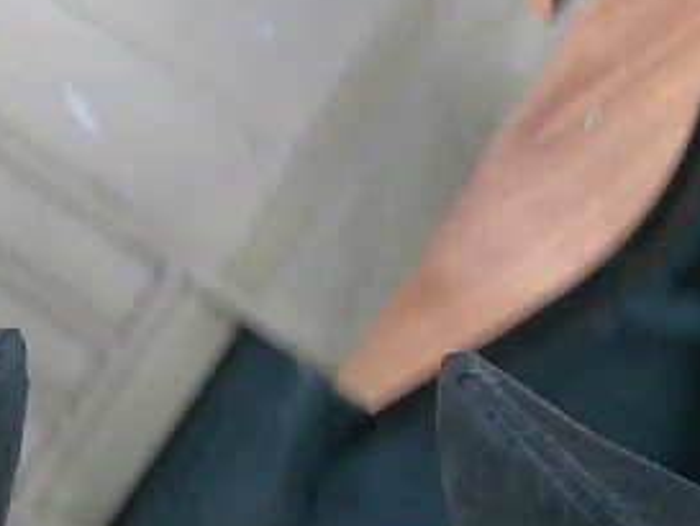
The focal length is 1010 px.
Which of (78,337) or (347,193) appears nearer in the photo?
(78,337)

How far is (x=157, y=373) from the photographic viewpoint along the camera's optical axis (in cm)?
19.3

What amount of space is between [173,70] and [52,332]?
5.6 centimetres

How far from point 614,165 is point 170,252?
0.281m

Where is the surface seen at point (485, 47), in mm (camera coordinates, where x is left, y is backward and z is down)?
(-31, -235, -50)

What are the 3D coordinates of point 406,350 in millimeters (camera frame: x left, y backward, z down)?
(-22, -416, 35)

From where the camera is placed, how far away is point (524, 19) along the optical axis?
23.7 cm

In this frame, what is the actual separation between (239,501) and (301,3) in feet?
0.329

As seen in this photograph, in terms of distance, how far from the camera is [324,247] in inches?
8.88

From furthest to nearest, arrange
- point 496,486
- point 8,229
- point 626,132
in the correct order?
point 626,132
point 8,229
point 496,486

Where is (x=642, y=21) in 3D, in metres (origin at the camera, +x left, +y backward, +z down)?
(-0.122, -0.434, -0.102)

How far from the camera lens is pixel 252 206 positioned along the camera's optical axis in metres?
0.197

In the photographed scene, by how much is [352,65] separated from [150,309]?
6.4cm

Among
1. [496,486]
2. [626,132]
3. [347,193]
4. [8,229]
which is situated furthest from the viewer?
[626,132]

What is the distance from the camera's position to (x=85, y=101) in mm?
191

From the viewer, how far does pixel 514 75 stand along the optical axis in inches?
9.47

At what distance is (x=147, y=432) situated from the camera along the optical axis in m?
0.197

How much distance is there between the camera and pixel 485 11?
0.233 meters

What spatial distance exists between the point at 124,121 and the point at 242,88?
2.4 cm

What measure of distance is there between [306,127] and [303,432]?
62 millimetres

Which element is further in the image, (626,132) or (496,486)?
(626,132)

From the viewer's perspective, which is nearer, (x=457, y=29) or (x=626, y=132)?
(x=457, y=29)

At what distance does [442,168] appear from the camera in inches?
9.30
